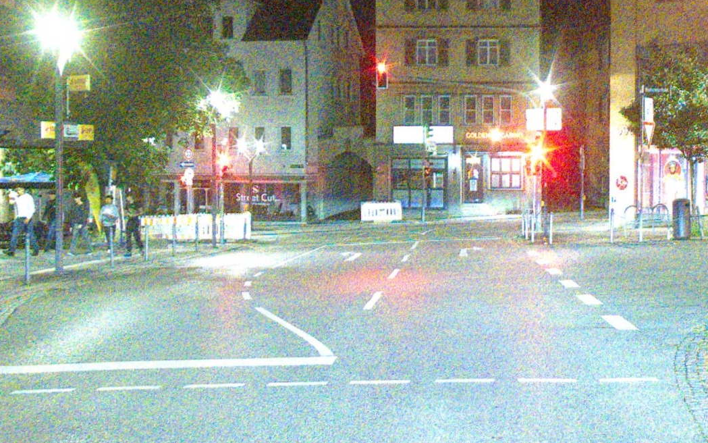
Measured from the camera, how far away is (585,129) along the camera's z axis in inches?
2825

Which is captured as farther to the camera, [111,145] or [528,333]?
[111,145]

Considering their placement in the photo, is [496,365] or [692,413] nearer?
[692,413]

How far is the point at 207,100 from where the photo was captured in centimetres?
3567

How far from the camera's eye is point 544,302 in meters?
15.7

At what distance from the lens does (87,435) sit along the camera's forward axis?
295 inches

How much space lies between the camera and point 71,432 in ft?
24.9

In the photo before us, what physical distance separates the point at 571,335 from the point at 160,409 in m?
5.23

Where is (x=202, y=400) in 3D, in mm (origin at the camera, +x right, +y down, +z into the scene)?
(-1149, 1311, 8602)

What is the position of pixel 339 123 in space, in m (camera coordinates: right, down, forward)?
(-0.85, -5.76, 67.33)

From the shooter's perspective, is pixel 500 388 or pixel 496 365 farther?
pixel 496 365

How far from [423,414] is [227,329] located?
6.00 meters

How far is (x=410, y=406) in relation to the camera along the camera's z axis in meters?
8.15

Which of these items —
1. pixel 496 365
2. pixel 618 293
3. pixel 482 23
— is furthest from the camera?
pixel 482 23

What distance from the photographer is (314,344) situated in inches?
464

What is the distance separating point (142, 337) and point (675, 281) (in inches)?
378

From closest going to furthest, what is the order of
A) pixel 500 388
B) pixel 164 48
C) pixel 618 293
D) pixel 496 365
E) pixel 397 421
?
1. pixel 397 421
2. pixel 500 388
3. pixel 496 365
4. pixel 618 293
5. pixel 164 48

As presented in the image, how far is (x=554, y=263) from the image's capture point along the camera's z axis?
24508mm

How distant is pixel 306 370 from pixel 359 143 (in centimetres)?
5368

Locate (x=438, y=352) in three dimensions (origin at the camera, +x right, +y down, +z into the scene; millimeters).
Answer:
(830, 1235, 10754)

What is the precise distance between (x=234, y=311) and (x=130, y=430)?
26.2ft

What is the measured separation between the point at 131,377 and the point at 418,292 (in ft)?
29.3

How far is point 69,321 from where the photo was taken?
1520 centimetres
